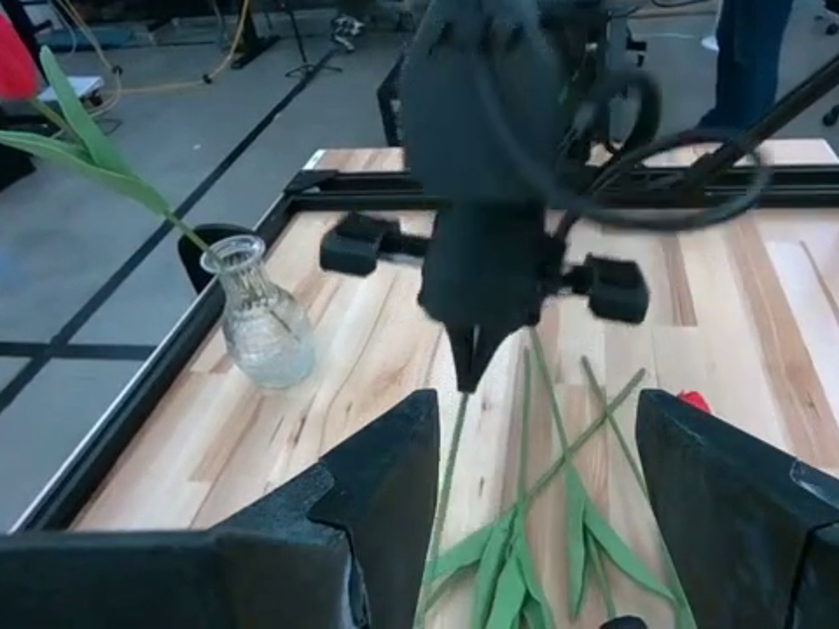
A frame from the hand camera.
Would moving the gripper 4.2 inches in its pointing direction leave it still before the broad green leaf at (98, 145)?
Yes.
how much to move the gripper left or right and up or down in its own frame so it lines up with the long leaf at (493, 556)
0.2 inches left, 8.6 inches down.
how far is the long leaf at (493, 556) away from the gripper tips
Approx. 11.7 inches.
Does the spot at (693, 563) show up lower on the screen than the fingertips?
Yes.
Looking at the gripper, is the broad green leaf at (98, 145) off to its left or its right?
Left.
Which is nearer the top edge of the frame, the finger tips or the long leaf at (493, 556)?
The finger tips.
